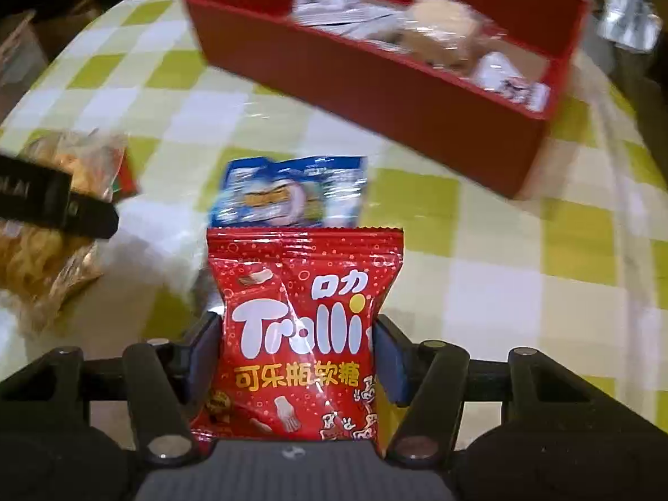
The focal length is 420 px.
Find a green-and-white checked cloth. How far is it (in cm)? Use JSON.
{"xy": [543, 272], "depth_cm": 21.1}
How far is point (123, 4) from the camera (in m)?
0.47
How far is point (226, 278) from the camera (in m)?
0.14
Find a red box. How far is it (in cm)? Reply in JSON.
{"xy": [361, 81], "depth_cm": 24.9}
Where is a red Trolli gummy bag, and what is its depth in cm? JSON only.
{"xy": [299, 334], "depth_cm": 12.8}
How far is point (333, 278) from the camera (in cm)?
13.5
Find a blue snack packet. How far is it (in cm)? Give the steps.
Pixel: (289, 193)
Edge pixels: (219, 191), (365, 191)
Size in the image = 365 - 219 = 146 px
Actual size ≈ 9.2 cm
Depth = focal length * actual size / size in the image = 420 * 9.2 / 146 = 26.5 cm
